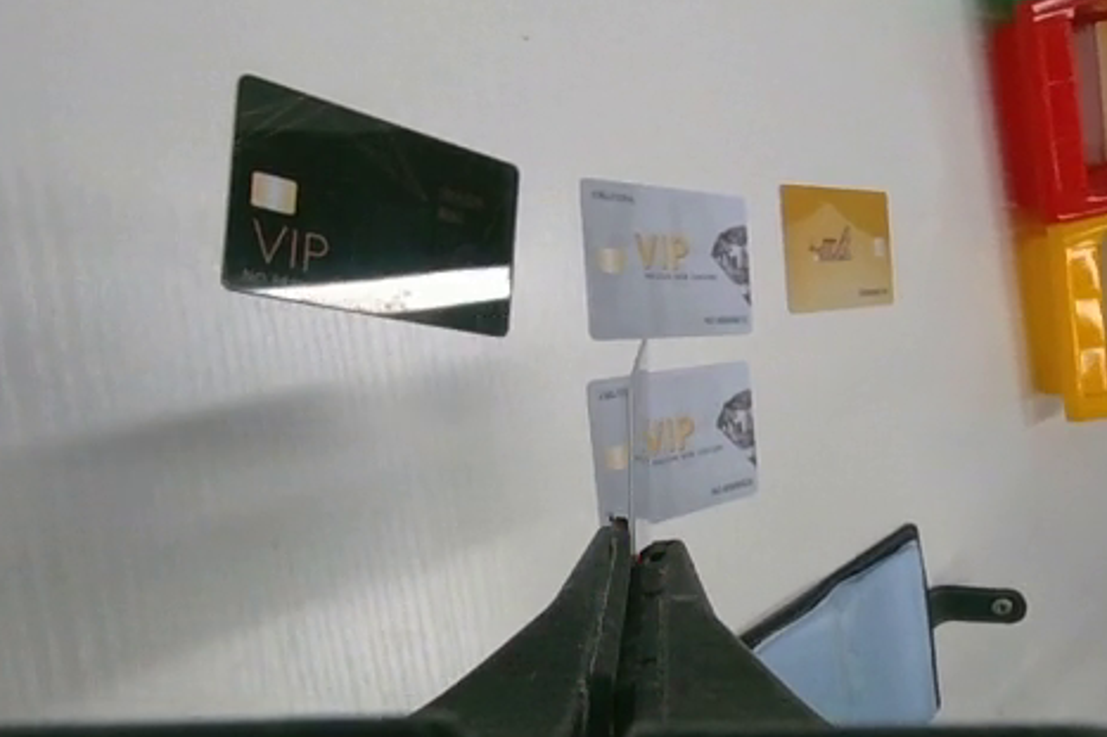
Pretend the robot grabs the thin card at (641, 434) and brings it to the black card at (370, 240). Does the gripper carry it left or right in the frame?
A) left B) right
A
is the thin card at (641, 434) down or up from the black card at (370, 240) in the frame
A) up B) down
B
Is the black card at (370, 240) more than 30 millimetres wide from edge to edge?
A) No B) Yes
B
